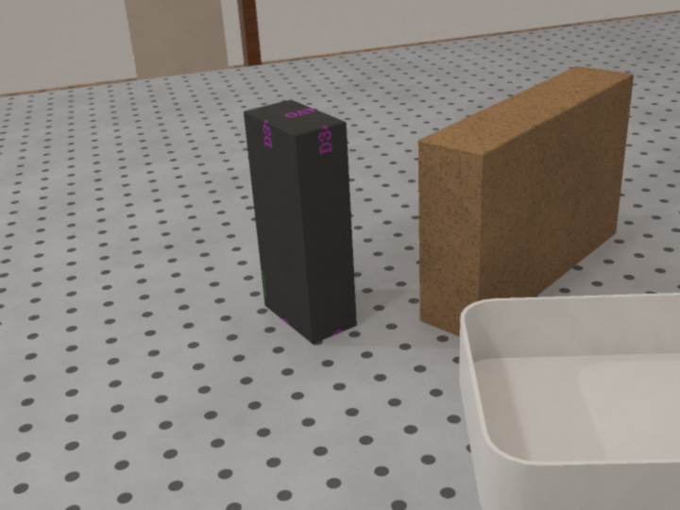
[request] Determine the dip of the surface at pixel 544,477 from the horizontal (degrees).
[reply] Around 90 degrees
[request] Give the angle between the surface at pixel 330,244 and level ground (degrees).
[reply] Around 90 degrees
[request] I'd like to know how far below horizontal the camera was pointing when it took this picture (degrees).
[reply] Around 27 degrees
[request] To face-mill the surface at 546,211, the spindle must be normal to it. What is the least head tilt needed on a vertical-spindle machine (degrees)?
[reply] Around 90 degrees
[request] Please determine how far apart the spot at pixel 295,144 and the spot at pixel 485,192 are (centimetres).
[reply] Around 10.9 centimeters
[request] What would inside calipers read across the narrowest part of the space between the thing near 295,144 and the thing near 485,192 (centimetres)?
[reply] Around 4.0 centimeters
